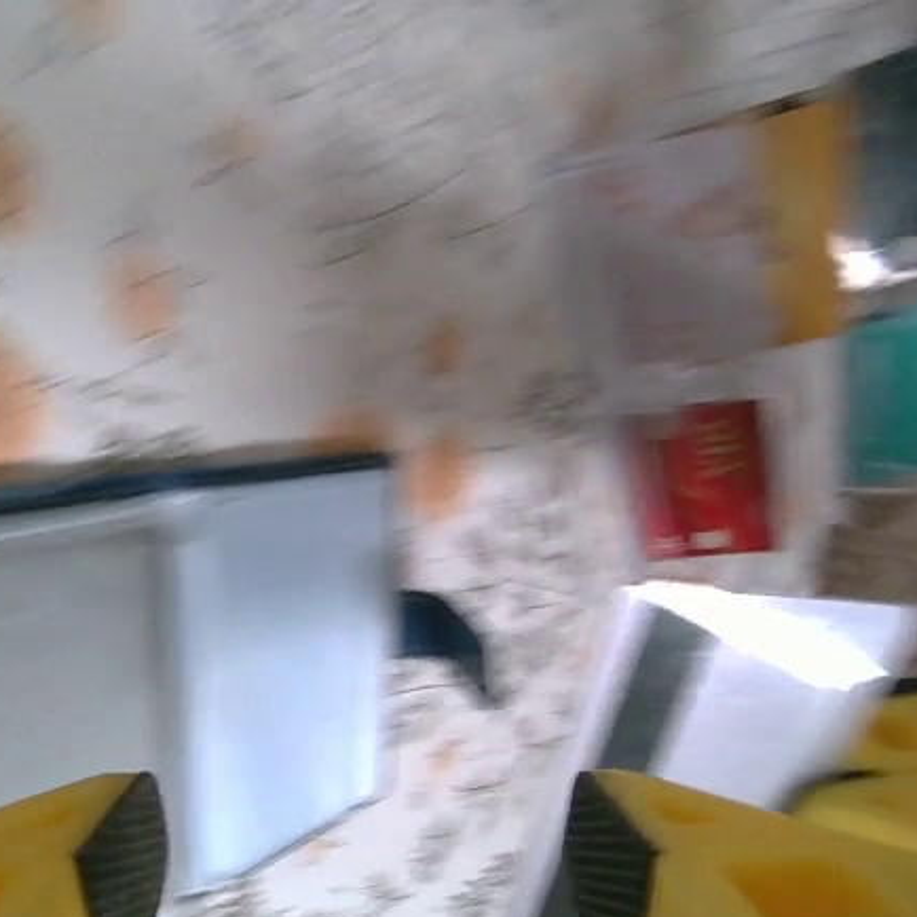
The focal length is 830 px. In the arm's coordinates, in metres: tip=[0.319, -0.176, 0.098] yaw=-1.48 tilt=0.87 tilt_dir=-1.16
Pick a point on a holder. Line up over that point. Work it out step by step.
Holder: at (68, 656)
Spot straight below the gripper: (26, 645)
Gap right in the picture ≈ 0.008 m
Gap up in the picture ≈ -0.005 m
Picture right, in the arm's axes = (cos(yaw), sin(yaw)) = (cos(-1.48), sin(-1.48)) = (0.091, -0.996)
Picture up, in the arm's axes = (-sin(yaw), cos(yaw)) = (0.996, 0.091)
Move = gap right × picture right + gap up × picture up = 0.008 × (0.091, -0.996) + (-0.005) × (0.996, 0.091) = (-0.004, -0.008) m
Goal = tip + move = (0.319, -0.176) + (-0.004, -0.008) = (0.315, -0.184) m
Length of the move = √((-0.004)² + (-0.008)²) = 0.009 m
Lined up already (within 0.02 m)? 0.009 < 0.02, so yes
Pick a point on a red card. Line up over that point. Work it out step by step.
Red card: at (702, 480)
Spot straight below the gripper: (26, 645)
Gap right in the picture ≈ 0.286 m
Gap up in the picture ≈ -0.009 m, ignoring height (the point only appears above the landing spot because of the viewpoint)
Picture right, in the arm's axes = (cos(yaw), sin(yaw)) = (cos(-1.48), sin(-1.48)) = (0.091, -0.996)
Picture up, in the arm's axes = (-sin(yaw), cos(yaw)) = (0.996, 0.091)
Move = gap right × picture right + gap up × picture up = 0.286 × (0.091, -0.996) + (-0.009) × (0.996, 0.091) = (0.017, -0.286) m
Goal = tip + move = (0.319, -0.176) + (0.017, -0.286) = (0.336, -0.462) m
Length of the move = √(0.017² + (-0.286)²) = 0.287 m
Lined up already (within 0.02 m)? 0.287 ≥ 0.02, so no
